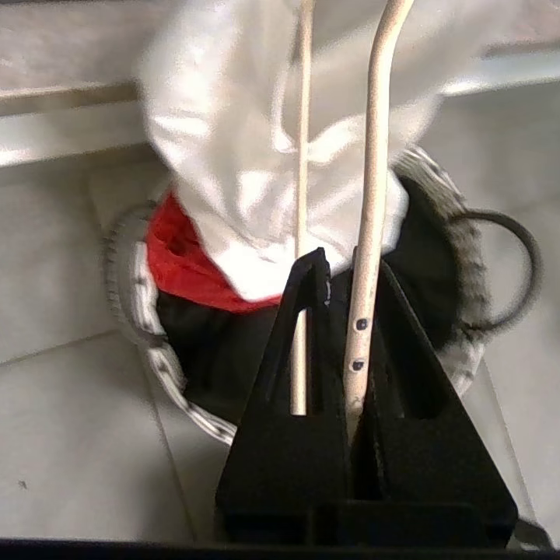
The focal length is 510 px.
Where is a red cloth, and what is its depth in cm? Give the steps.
Location: (190, 278)
Opposite edges: (149, 225), (240, 312)
Size in pixels = sqrt((240 - 149)^2 + (312 - 225)^2) = 126 px
Physical size ≈ 11.6 cm
Distance = focal length * physical size / size in pixels = 510 * 11.6 / 126 = 47.0 cm
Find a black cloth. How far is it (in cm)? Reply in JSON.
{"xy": [218, 339], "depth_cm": 48.8}
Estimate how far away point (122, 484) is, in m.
0.733
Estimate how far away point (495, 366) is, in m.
1.030
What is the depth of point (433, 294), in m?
0.629
